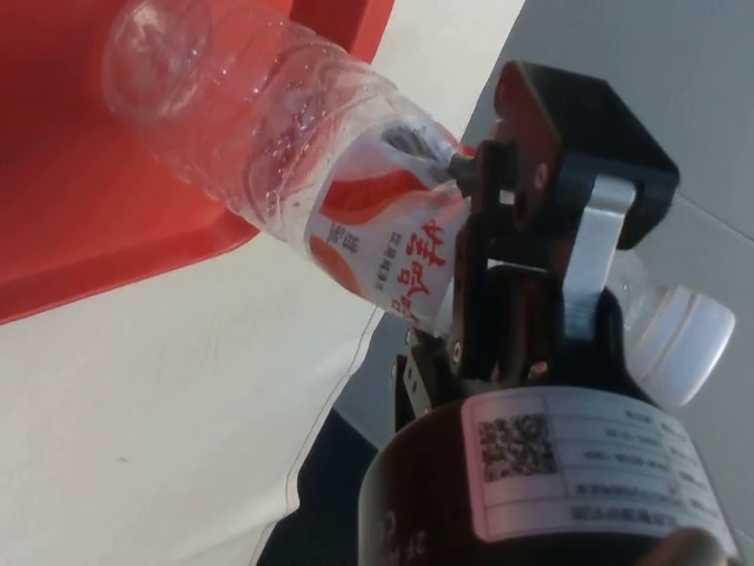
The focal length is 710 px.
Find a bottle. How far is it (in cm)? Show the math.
Position in the image: (260, 112)
Edge pixels: (244, 217), (350, 57)
Span in pixels = √((350 − 244)² + (217 − 57)²) = 192 px
Physical span ≈ 6.8 cm
Depth = focal length × physical span ÷ span in pixels = 710 × 6.8 ÷ 192 = 25.1 cm
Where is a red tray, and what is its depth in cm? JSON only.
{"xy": [98, 218], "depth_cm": 31.8}
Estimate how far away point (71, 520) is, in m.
0.470
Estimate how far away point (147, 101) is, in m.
0.263
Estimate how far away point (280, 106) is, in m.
0.242
